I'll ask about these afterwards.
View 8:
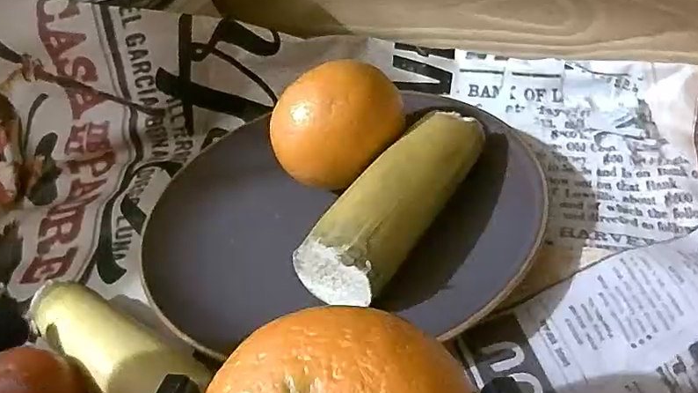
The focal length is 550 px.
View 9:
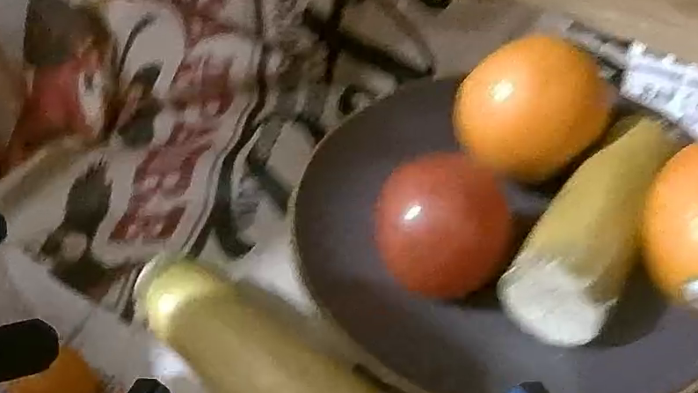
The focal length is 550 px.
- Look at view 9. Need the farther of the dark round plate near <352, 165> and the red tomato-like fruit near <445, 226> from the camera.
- The dark round plate.
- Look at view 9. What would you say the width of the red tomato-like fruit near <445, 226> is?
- 1.9 in.
